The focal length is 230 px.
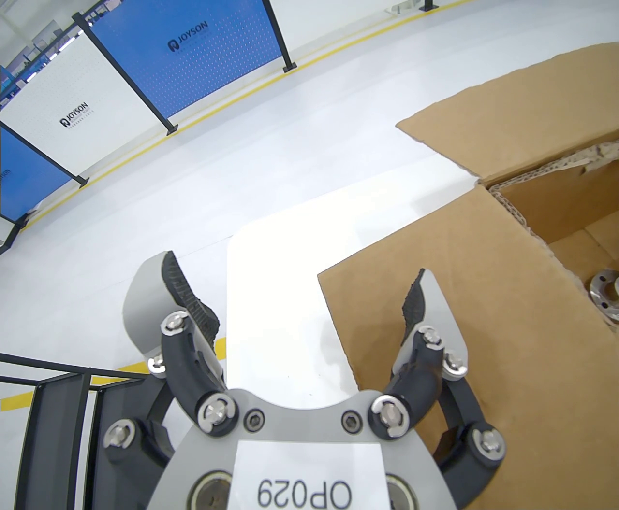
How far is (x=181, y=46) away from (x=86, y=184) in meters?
1.960

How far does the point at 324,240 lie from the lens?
34.8cm

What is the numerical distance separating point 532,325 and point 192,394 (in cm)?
12.7

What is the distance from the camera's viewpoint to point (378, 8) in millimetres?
1985

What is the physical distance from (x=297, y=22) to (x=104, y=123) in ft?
7.327

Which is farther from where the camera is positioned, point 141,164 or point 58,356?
point 141,164

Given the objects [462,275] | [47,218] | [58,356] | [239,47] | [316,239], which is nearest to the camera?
[462,275]

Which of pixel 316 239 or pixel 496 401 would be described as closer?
pixel 496 401

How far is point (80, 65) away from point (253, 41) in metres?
1.628

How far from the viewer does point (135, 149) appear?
2.601 metres

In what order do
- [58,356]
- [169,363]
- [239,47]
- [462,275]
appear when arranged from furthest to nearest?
1. [239,47]
2. [58,356]
3. [462,275]
4. [169,363]

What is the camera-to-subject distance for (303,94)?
75.52 inches

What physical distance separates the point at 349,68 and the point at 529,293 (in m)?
2.435

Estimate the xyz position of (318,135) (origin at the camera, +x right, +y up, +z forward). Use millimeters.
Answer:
(126, 859, 1581)

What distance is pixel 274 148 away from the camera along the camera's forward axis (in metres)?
1.688

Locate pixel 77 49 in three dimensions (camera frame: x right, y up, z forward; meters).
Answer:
(-2.008, 1.897, 1.805)

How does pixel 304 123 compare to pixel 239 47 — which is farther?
pixel 239 47

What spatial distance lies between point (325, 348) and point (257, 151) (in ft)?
5.817

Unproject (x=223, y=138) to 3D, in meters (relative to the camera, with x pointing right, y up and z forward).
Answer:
(-0.673, 1.075, 2.006)

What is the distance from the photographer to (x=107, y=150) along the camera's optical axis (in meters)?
2.574

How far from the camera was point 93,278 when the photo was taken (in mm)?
1702

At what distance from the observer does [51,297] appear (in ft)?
5.904

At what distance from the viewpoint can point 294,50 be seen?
2183 millimetres
